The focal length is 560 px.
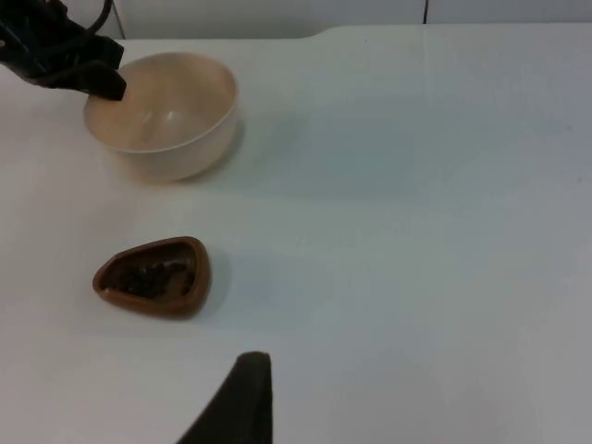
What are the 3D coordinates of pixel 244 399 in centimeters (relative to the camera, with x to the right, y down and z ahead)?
(-0.8, 2.7, 9.5)

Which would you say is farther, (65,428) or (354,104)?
(354,104)

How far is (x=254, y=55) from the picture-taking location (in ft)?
2.286

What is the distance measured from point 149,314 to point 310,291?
5.23 inches

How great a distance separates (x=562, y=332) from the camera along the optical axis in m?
0.429

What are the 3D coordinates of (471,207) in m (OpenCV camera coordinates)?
(0.160, -0.028, 0.514)

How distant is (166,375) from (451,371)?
0.693 ft

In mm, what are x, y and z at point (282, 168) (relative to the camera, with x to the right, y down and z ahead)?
(-12, -69, 563)

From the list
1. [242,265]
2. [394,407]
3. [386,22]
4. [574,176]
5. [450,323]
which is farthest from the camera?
[386,22]

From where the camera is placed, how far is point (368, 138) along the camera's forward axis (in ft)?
1.918

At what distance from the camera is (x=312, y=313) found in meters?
0.453

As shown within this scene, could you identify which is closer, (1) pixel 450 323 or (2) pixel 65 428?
(2) pixel 65 428

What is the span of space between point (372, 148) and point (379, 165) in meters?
0.026

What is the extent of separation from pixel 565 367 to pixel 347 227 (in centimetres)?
20.5

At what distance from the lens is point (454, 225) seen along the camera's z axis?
0.503 m

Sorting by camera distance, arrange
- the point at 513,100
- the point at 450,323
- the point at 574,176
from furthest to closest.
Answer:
the point at 513,100 > the point at 574,176 > the point at 450,323

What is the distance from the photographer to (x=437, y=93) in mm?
624

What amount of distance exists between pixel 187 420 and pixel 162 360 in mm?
54

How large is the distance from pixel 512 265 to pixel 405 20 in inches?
15.24

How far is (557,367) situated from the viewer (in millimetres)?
411

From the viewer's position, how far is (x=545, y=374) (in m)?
0.409

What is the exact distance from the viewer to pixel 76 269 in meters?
0.497

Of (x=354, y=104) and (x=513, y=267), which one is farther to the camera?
(x=354, y=104)
